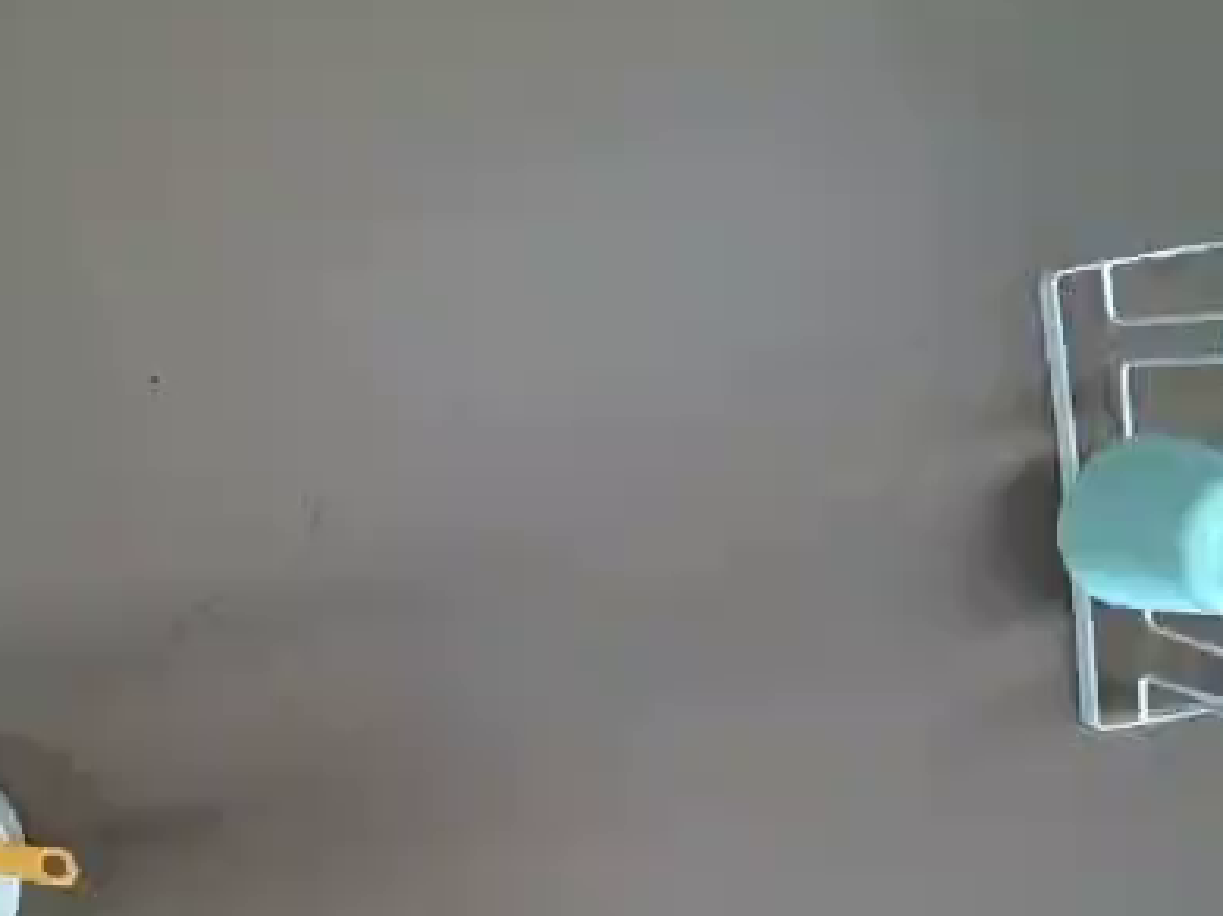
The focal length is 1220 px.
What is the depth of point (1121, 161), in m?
0.572
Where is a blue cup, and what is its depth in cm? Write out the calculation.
Position in the image: (1174, 525)
Edges: (1188, 613), (1203, 444)
Size in the image = √((1203 − 1188)² + (613 − 444)²) = 170 px
Physical size ≈ 7.0 cm
Depth = focal length × physical size / size in the image = 1220 × 7.0 / 170 = 50.2 cm
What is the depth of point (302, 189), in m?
0.569
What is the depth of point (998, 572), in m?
0.604
